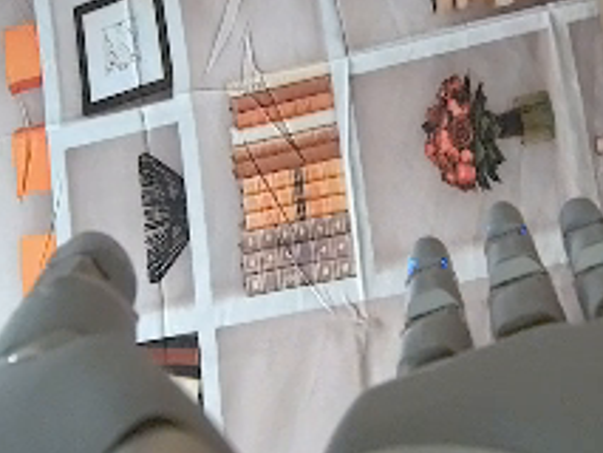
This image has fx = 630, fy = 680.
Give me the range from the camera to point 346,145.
22.5 inches or so.

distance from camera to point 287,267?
Somewhere near 23.2 inches.

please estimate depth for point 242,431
Maybe 23.6 inches.

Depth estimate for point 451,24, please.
21.3 inches from the camera.

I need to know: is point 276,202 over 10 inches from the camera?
yes

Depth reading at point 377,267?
Estimated at 22.1 inches.

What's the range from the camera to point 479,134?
The depth is 20.9 inches.

